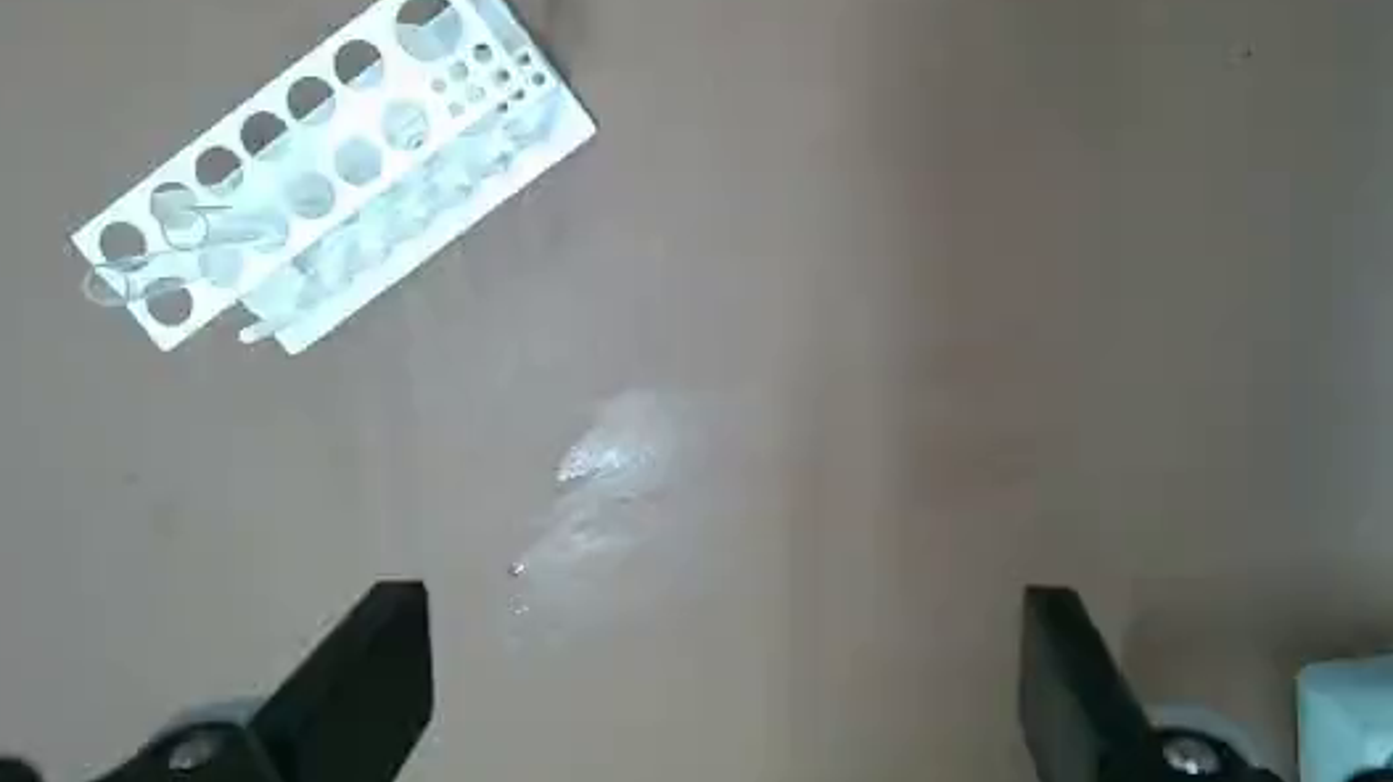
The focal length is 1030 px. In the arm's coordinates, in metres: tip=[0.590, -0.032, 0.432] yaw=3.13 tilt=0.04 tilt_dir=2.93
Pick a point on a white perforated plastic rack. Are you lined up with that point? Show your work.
White perforated plastic rack: pixel (426, 109)
Where the gripper would land: (758, 258)
Error right in the picture: about -0.152 m
Error up in the picture: about 0.081 m
Picture right, in the arm's axes = (cos(yaw), sin(yaw)) = (cos(3.13), sin(3.13)) = (-1.000, 0.012)
Picture up, in the arm's axes = (-sin(yaw), cos(yaw)) = (-0.012, -1.000)
Move = error right * picture right + error up * picture up = -0.152 * (-1.000, 0.012) + 0.081 * (-0.012, -1.000) = (0.151, -0.083) m
Target = tip + move = (0.590, -0.032) + (0.151, -0.083) = (0.741, -0.115) m
Distance to move = sqrt(0.151^2 + (-0.083)^2) = 0.172 m
Lined up (within 0.02 m)? 0.172 >= 0.02, so no
